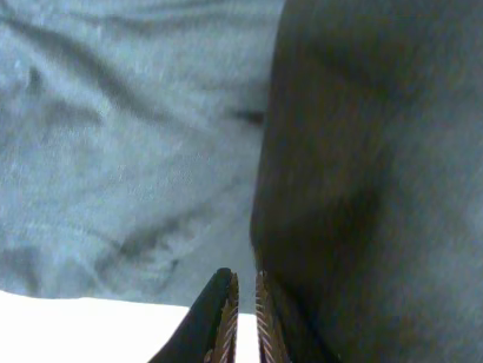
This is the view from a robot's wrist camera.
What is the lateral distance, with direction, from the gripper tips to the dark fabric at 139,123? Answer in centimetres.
Left: 4.6 centimeters
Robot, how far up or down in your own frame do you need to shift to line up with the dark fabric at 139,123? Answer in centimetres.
Up: 1.3 centimeters
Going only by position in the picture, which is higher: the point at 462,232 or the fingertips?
The point at 462,232
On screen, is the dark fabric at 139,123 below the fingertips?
No
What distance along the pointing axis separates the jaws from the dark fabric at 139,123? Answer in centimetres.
8.2 centimeters
